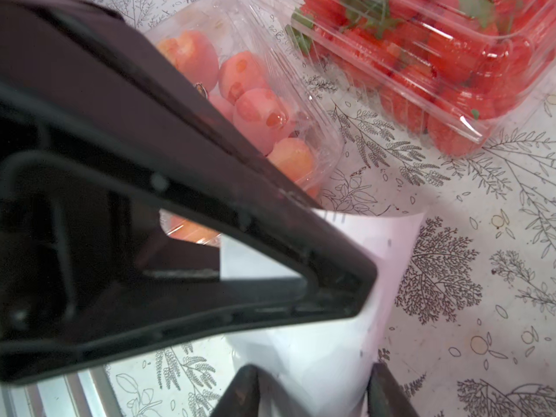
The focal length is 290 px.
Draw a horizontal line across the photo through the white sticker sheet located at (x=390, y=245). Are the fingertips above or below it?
Below.
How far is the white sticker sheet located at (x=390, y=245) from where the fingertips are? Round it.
About 5 centimetres.
